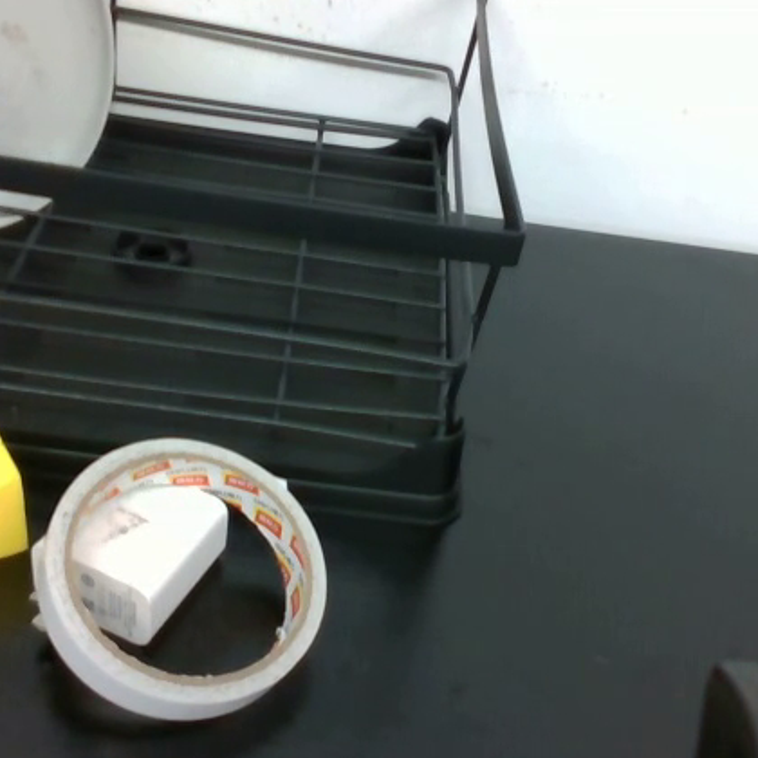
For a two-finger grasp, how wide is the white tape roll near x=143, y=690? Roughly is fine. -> About 0.10 metres
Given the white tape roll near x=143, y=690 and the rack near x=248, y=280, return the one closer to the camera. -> The white tape roll
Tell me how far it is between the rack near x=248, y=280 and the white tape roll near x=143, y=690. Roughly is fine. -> About 0.26 metres
